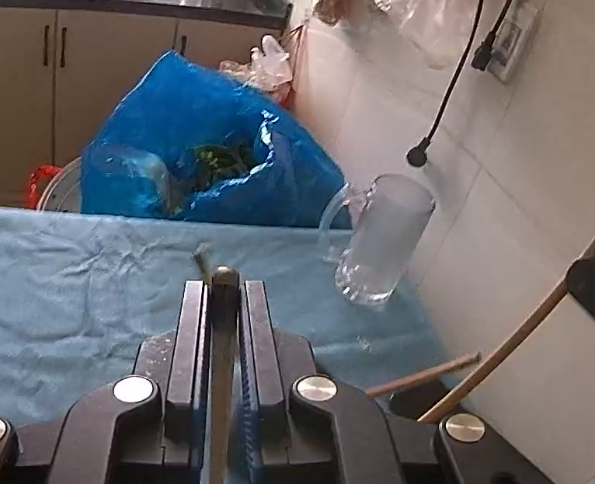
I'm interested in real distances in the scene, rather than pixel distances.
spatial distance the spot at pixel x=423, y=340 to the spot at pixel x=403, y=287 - 9.4 centimeters
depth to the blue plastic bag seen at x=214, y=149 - 89.6 centimeters
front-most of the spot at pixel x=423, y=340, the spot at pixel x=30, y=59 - the spot at pixel x=423, y=340
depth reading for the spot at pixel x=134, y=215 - 78.0 centimeters
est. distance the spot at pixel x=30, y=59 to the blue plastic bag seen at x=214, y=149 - 80.6 centimeters
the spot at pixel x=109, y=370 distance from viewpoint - 42.9 centimeters
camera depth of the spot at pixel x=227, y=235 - 63.9 centimeters
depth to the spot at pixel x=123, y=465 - 6.8 centimeters
